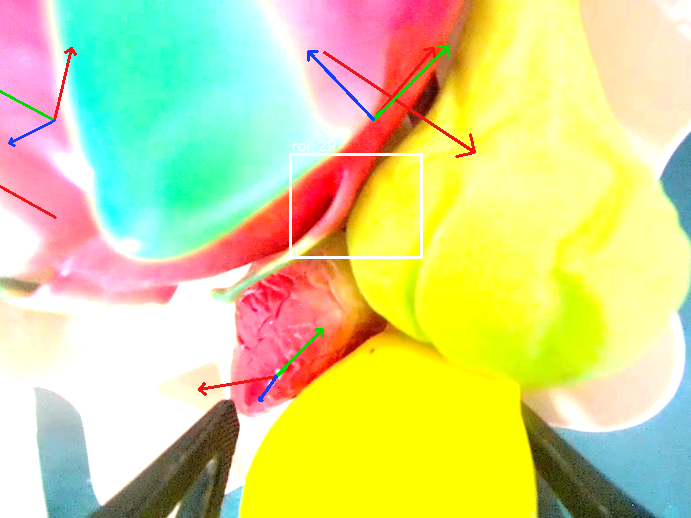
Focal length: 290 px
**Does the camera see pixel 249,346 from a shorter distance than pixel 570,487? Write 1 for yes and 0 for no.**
0

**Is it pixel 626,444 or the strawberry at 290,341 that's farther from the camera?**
Pixel 626,444 is the farther one.

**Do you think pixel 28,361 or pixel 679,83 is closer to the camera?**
Going with pixel 679,83.

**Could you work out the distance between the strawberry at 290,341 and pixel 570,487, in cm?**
Just about 7.3cm.

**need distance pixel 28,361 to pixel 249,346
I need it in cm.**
I get 10.0cm.

